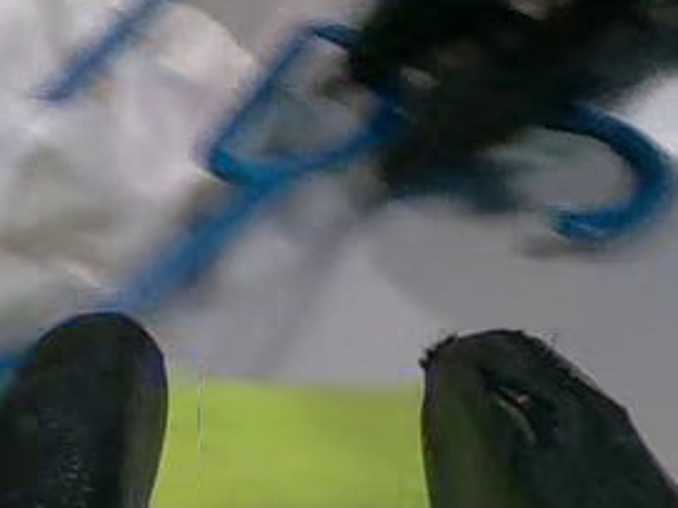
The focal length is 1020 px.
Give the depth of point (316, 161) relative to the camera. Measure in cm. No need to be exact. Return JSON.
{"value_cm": 28}
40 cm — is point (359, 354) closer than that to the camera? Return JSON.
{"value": true}
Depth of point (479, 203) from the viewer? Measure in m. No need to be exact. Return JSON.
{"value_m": 0.27}
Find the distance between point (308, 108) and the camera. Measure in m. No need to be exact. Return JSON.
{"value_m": 0.30}
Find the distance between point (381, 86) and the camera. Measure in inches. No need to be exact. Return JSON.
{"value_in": 11}
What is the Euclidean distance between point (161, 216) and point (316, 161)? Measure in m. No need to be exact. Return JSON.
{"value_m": 0.05}
